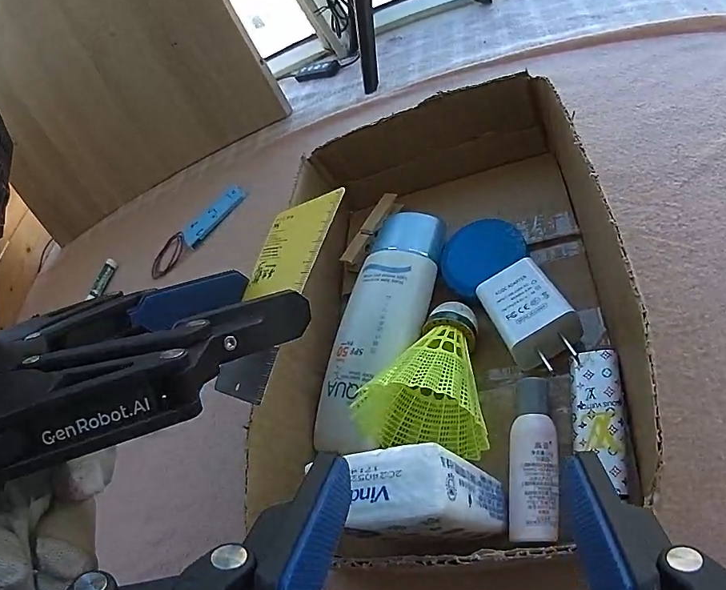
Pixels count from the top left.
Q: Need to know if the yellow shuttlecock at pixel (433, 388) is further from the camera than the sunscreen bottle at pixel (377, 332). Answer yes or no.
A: No
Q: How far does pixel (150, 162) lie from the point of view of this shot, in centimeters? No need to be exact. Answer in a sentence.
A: The estimated depth of pixel (150, 162) from the camera is 64 cm.
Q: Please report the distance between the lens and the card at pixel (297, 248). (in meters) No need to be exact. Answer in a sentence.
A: Along the camera's viewing axis, the card at pixel (297, 248) is 0.21 m out.
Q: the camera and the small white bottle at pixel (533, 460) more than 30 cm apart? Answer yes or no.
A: No
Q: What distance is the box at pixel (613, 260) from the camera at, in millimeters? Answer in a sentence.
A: The box at pixel (613, 260) lies at roughly 189 mm from the camera.
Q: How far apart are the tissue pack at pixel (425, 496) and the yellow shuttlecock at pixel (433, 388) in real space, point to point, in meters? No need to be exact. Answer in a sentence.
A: The real-world distance between the tissue pack at pixel (425, 496) and the yellow shuttlecock at pixel (433, 388) is approximately 0.06 m.
